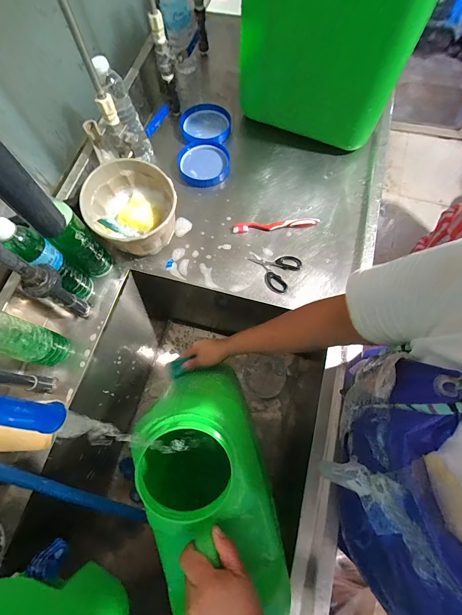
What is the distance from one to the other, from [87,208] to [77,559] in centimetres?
71.3

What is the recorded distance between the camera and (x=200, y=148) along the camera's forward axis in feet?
2.23

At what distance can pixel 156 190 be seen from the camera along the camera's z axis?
23.73 inches

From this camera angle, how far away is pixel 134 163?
1.834 feet

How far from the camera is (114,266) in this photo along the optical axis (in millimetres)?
595

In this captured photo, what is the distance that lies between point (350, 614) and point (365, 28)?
1.28 metres

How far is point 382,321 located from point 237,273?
316 millimetres

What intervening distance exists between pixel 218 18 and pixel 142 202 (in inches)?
29.16

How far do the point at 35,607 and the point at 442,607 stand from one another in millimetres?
369

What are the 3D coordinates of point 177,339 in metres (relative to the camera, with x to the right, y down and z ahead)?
(-0.165, 0.101, 0.898)

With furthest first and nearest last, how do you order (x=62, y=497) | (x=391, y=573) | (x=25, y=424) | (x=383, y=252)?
(x=383, y=252) > (x=62, y=497) > (x=391, y=573) > (x=25, y=424)

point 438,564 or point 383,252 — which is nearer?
point 438,564

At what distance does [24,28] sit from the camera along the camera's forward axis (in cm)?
51.4

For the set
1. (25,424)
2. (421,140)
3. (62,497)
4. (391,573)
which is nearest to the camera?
(25,424)

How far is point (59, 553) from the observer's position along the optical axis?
40.8 cm

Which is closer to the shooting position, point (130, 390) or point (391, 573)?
point (391, 573)

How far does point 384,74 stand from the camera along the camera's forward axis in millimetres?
663

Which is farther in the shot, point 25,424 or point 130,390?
point 130,390

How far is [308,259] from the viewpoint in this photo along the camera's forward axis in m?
0.60

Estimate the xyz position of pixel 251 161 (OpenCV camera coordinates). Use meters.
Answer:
(0.050, -0.347, 0.684)

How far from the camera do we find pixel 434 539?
0.655 ft

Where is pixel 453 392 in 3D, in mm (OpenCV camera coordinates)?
(168, 65, 217)

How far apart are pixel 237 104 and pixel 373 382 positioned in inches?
27.11
